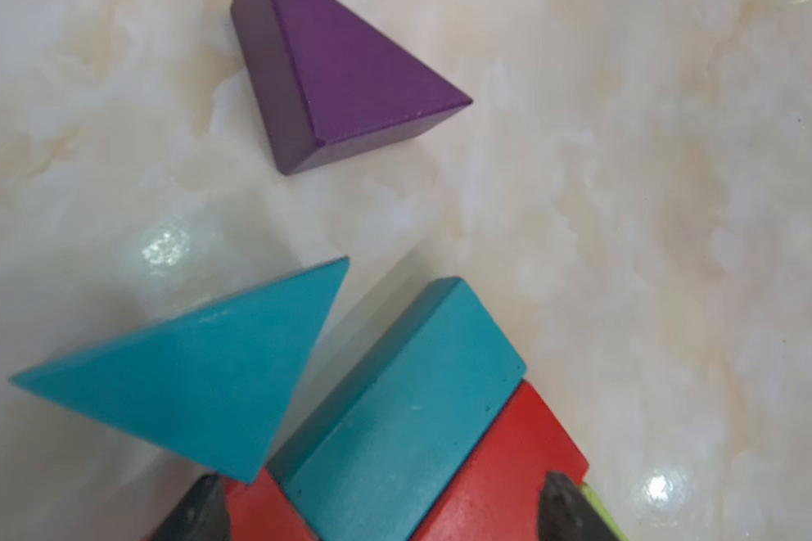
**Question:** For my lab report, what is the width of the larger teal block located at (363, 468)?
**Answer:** 3.2cm

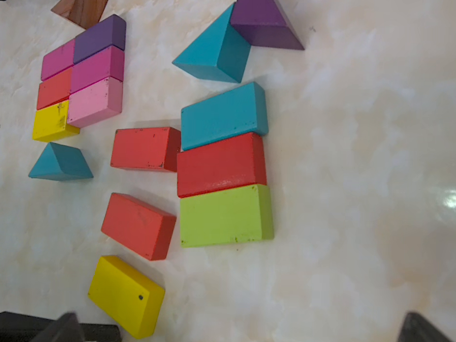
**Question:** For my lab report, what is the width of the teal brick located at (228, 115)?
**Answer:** 2.9cm

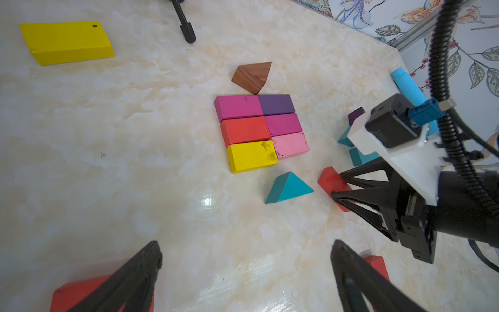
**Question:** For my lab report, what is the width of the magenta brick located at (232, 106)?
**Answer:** 2.9cm

